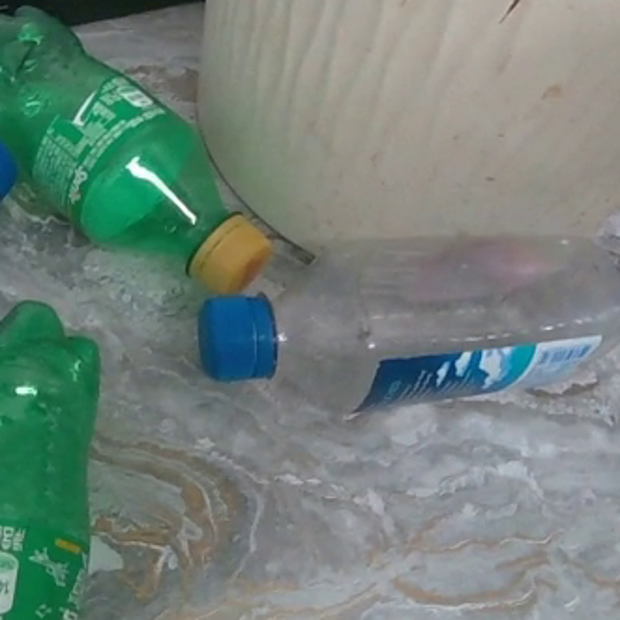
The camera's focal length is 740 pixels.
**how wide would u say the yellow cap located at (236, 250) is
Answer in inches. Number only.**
1.1

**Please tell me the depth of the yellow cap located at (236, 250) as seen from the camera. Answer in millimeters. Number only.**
275

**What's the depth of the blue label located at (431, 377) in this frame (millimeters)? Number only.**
258

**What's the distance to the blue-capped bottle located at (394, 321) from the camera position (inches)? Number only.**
9.9

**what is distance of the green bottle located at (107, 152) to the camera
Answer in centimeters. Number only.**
27.6

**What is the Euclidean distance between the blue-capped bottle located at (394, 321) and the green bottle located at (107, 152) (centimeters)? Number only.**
12.1

